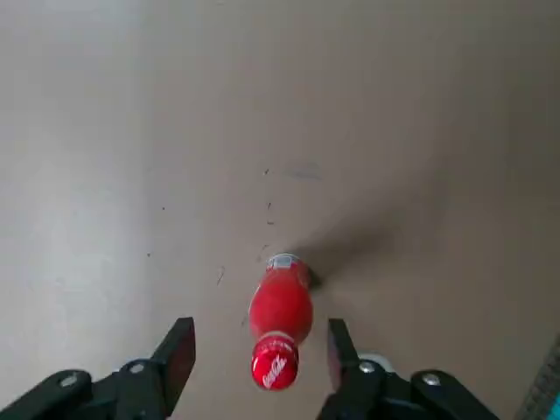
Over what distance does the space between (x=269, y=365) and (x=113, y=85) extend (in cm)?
32.7

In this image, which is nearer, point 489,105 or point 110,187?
point 489,105

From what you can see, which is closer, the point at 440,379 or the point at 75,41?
the point at 440,379

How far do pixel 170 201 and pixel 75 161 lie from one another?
4.49 inches

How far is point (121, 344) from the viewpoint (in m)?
0.39

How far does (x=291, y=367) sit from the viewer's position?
19.2cm

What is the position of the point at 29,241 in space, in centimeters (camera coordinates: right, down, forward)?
(-28.6, 3.5, 38.2)

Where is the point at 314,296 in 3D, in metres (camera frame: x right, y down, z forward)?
(0.037, 0.093, 0.371)

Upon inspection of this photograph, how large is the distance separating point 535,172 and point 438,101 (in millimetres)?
123

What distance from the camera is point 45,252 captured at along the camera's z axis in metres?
0.38

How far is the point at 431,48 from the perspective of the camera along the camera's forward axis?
33.8 cm

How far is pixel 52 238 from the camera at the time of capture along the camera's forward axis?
1.246 feet

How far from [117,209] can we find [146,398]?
1.069 ft

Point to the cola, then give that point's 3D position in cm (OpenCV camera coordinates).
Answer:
(280,320), at (-0.1, 7.3, 22.6)

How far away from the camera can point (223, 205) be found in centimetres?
36.6

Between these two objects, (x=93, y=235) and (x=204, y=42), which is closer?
(x=204, y=42)

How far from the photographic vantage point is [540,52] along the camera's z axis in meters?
0.33

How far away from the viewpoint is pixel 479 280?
36.0 centimetres
